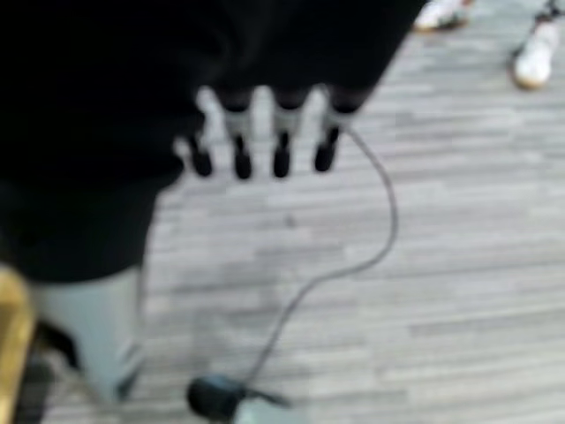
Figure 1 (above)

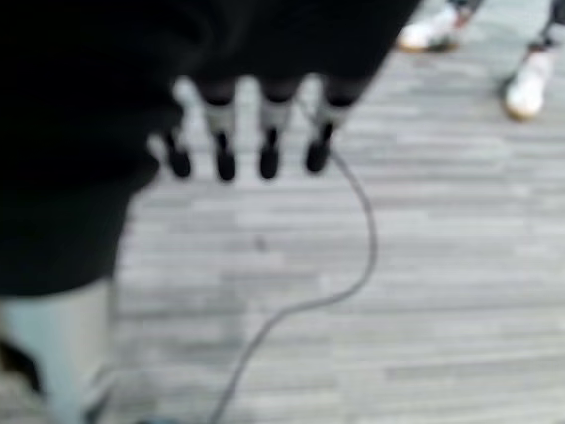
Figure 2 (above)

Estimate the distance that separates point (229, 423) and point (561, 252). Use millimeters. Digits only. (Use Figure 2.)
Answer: 812
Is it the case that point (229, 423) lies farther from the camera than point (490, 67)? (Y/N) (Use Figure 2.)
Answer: N.
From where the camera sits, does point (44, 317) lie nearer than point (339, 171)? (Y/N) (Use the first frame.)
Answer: Y.
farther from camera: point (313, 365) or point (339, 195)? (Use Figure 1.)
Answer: point (339, 195)
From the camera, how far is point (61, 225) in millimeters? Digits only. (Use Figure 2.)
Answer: 137
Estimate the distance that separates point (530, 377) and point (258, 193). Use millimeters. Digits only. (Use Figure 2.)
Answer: 638
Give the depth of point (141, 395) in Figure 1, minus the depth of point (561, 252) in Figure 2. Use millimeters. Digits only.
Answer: -237
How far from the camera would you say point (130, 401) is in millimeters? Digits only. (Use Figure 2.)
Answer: 486
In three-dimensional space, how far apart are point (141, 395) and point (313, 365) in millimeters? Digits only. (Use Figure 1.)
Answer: 331
